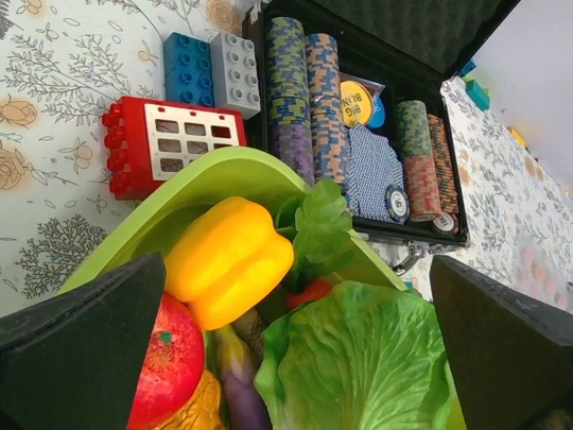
Input: Need to know the nearer one: the spot at pixel (x=545, y=392) or the spot at pixel (x=383, y=320).
A) the spot at pixel (x=383, y=320) B) the spot at pixel (x=545, y=392)
Output: B
Input: Identify the one closer to the camera: the spot at pixel (x=307, y=251) or the spot at pixel (x=354, y=321).
A) the spot at pixel (x=307, y=251) B) the spot at pixel (x=354, y=321)
Output: B
Input: Please verify whether the lens is less than 190 mm from the spot at pixel (x=522, y=401).
A) Yes B) No
Output: A
Input: From the spot at pixel (x=354, y=321), how far is the spot at pixel (x=545, y=392)?
A) 210 mm B) 452 mm C) 969 mm D) 2081 mm
Output: A
Input: what is distance of the spot at pixel (x=59, y=405) to the camera
A) 358 mm B) 89 mm C) 720 mm D) 178 mm
Output: B
Input: The spot at pixel (x=307, y=251) is how far from the spot at pixel (x=59, y=405)?
A) 526 mm B) 255 mm C) 1086 mm
Output: B
Input: Is the spot at pixel (x=75, y=372) out past 200 mm from the camera?
A) Yes B) No
Output: B
